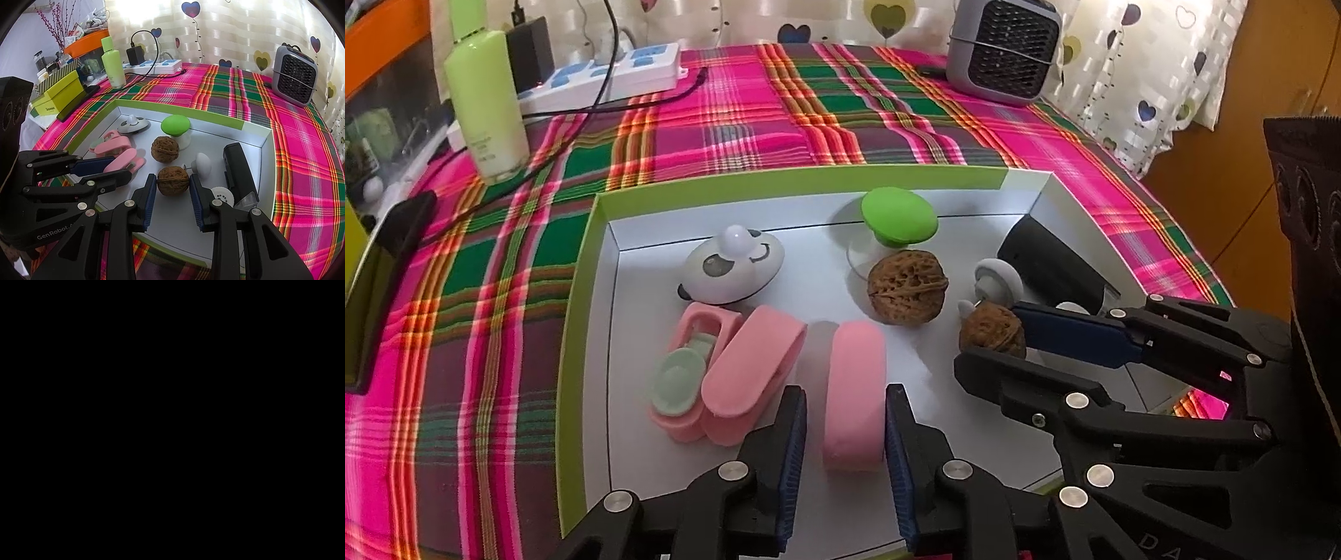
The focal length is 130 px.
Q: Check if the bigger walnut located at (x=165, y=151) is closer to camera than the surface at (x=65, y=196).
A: No
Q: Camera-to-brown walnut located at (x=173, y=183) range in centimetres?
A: The camera is 10.9 cm from the brown walnut located at (x=173, y=183).
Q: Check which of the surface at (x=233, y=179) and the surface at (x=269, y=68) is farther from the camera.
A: The surface at (x=269, y=68), it's more distant.
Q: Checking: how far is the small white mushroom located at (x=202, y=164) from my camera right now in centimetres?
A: It's 11.9 cm away.
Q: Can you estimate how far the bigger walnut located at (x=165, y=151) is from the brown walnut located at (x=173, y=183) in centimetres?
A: That's roughly 3.7 cm.
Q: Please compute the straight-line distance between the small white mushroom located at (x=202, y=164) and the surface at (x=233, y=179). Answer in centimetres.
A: The distance is about 3.1 cm.
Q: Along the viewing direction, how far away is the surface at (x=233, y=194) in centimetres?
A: The surface at (x=233, y=194) sits about 9.9 cm away.
